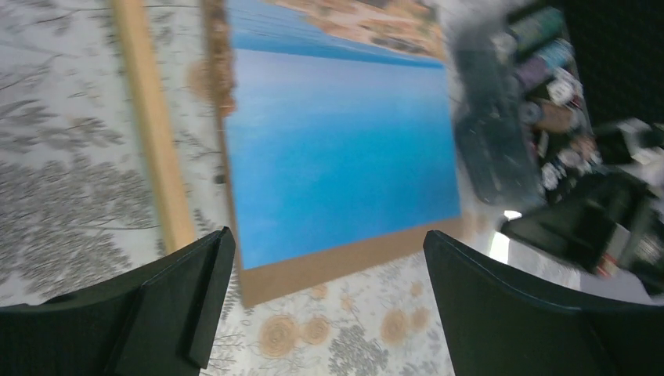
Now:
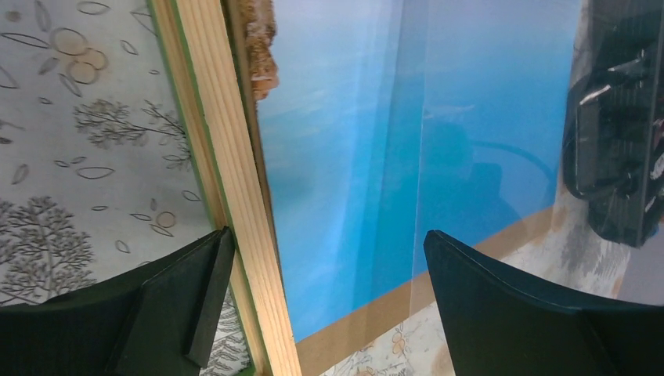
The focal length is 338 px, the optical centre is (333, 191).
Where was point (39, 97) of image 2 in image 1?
[136, 125]
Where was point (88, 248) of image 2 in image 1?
[149, 198]
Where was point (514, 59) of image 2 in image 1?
[402, 108]
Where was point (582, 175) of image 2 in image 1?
[484, 185]
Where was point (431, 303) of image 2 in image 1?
[370, 273]
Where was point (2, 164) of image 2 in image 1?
[118, 153]
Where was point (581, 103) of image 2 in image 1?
[466, 134]
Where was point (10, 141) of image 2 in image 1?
[123, 143]
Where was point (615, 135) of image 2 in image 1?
[500, 156]
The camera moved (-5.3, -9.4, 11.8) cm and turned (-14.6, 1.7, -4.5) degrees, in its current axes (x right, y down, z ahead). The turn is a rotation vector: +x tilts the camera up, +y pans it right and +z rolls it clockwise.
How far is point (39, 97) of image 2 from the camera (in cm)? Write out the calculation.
Match in image 1: (136, 125)
Lens distortion: small
Corrected for the turn = (136, 125) rotated by (14.6, -1.7, 4.5) degrees = (112, 8)
Shift in y = 8 - 97 = -89 px
Pixels from centre = 8 - 191 = -183 px
Depth = (focal length * move down - pixels from centre * move ahead) / shift = (338 * (-9.4) - (-183) * 11.8) / (-89) = (-3177.2 - (-2159.4)) / (-89) = -1017.8 / (-89) = 11.4 cm
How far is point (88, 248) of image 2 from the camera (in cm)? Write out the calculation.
Match in image 1: (149, 198)
Lens distortion: small
Corrected for the turn = (149, 198) rotated by (14.6, -1.7, 4.5) degrees = (133, 94)
Shift in y = 94 - 248 = -154 px
Pixels from centre = 94 - 191 = -97 px
Depth = (focal length * move down - pixels from centre * move ahead) / shift = (338 * (-9.4) - (-97) * 11.8) / (-154) = (-3177.2 - (-1144.6)) / (-154) = -2032.6 / (-154) = 13.2 cm
